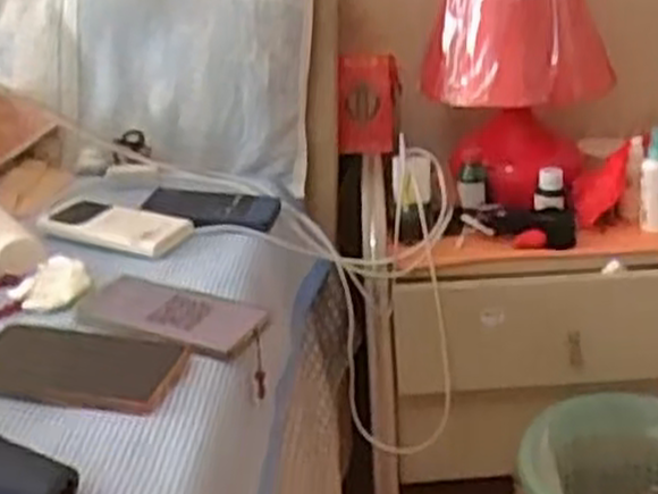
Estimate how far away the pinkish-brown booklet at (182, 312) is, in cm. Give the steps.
Opposite edges: (84, 295), (255, 338)
Actual size ≈ 15.1 cm
Size in pixels = √((255 - 84)² + (338 - 295)²) = 176 px
Focal length ≈ 910 px
Distance = focal length · actual size / size in pixels = 910 · 15.1 / 176 = 78.1 cm
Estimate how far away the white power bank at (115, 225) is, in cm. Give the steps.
Opposite edges: (47, 213), (182, 243)
Actual size ≈ 14.1 cm
Size in pixels = √((182 - 47)² + (243 - 213)²) = 138 px
Distance = focal length · actual size / size in pixels = 910 · 14.1 / 138 = 93.0 cm
